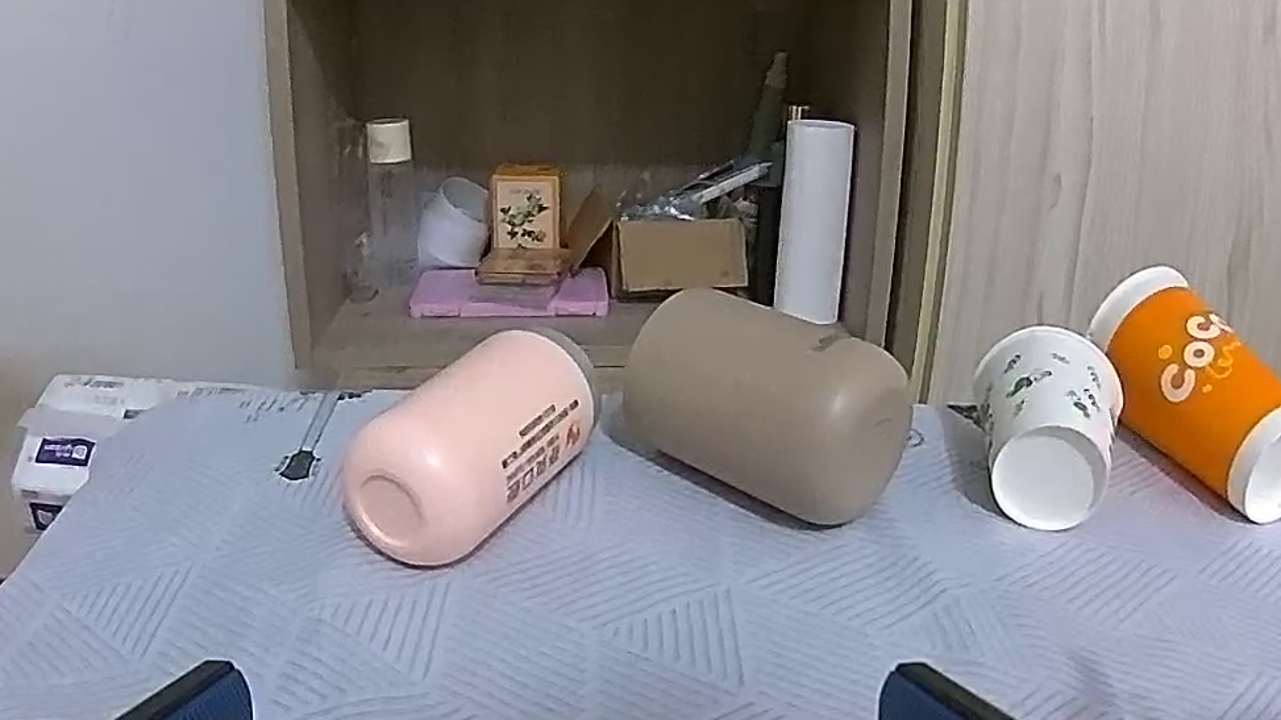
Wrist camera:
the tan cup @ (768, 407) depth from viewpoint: 0.365 metres
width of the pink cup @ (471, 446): 0.059 metres
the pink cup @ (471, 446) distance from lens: 0.345 metres
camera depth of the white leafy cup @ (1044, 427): 0.360 metres
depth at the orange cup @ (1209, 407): 0.389 metres
